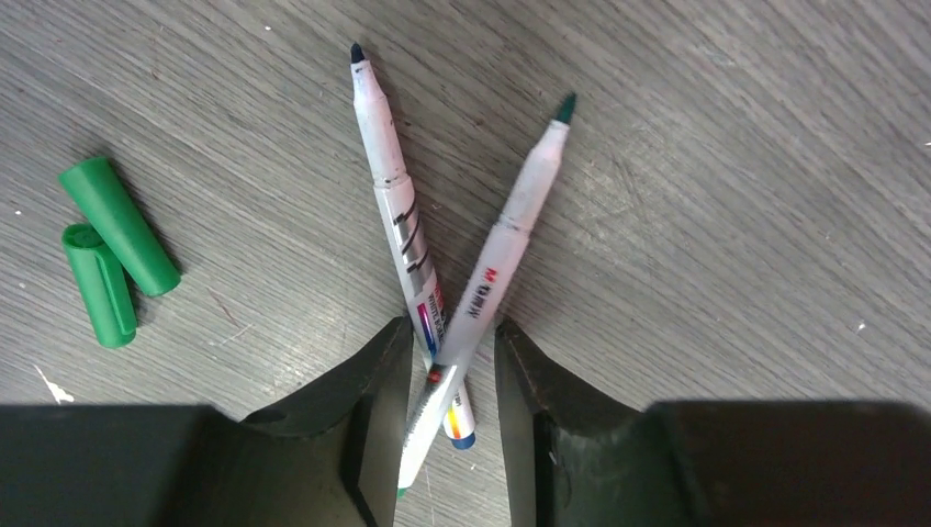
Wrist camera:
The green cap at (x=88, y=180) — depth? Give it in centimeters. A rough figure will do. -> About 12 centimeters
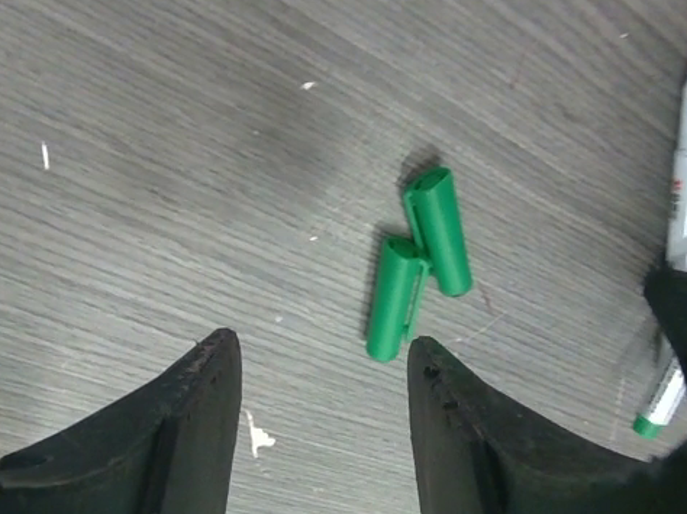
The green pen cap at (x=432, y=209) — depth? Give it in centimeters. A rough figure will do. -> About 18 centimeters
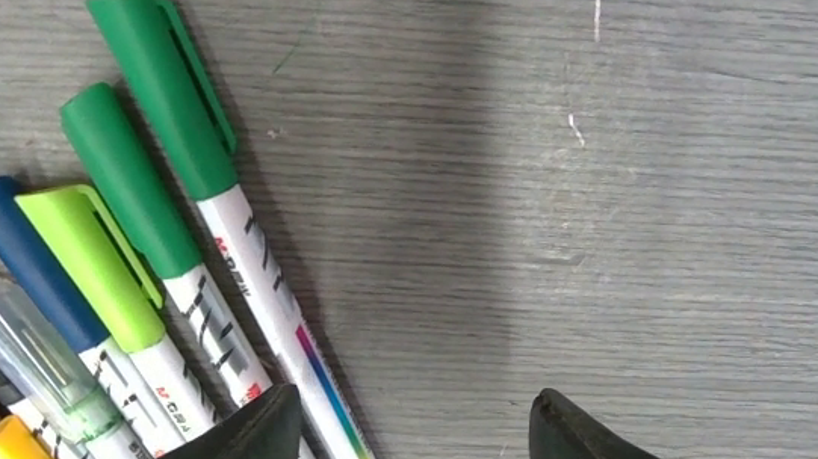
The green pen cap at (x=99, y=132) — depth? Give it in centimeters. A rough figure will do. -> About 13 centimeters
